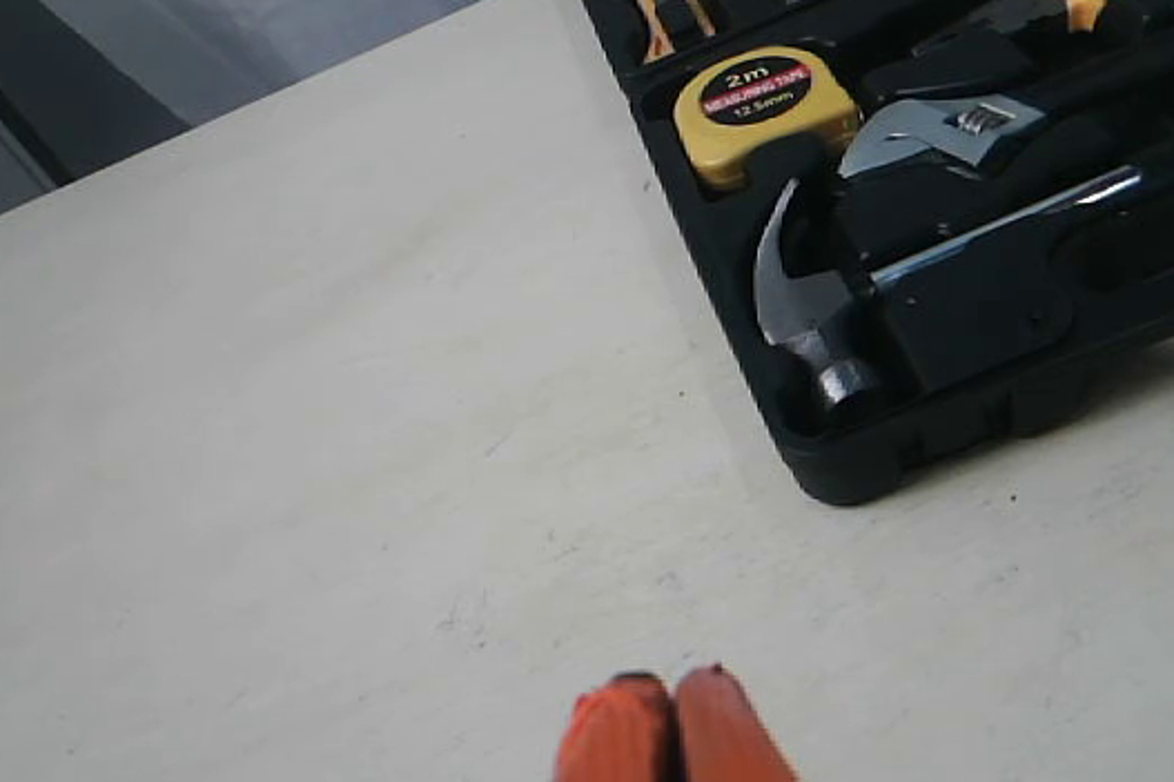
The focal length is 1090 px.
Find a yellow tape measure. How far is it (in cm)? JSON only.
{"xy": [774, 92], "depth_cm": 38.5}
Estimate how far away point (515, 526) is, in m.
0.337
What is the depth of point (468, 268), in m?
0.438
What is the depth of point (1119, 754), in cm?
23.8
